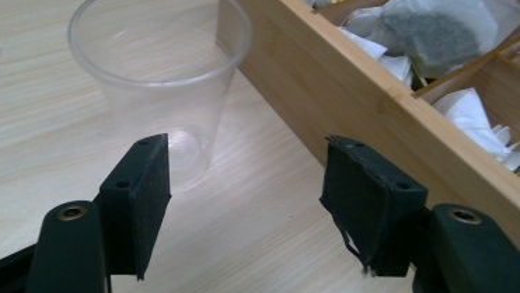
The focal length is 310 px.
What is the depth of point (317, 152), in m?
0.200
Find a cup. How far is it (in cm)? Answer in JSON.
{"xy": [160, 31], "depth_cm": 16.4}
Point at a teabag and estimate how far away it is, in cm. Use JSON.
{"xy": [436, 16], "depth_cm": 15.9}
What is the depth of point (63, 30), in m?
0.258
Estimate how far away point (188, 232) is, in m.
0.171
